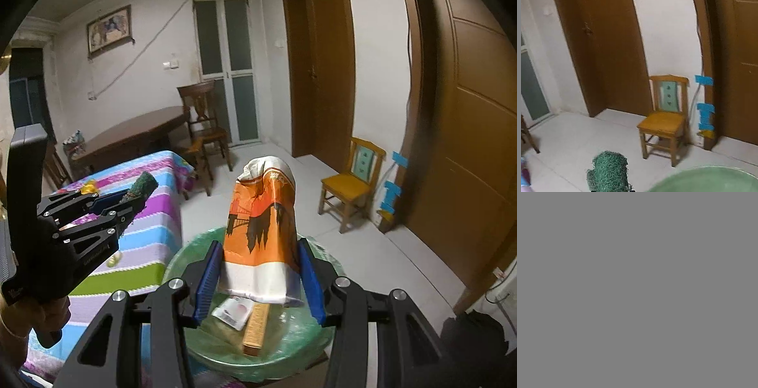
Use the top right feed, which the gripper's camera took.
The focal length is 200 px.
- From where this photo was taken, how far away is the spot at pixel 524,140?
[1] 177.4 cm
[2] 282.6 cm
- [1] 177.4 cm
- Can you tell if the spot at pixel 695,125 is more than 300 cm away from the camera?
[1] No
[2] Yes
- [1] No
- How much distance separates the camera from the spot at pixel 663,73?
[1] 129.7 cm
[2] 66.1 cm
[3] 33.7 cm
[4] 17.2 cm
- [1] 129.7 cm
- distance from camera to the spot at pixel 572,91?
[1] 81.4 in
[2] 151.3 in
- [1] 81.4 in
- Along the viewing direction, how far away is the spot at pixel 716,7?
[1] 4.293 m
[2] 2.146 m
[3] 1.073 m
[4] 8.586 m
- [3] 1.073 m
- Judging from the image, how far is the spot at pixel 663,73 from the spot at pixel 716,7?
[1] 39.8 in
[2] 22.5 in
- [2] 22.5 in
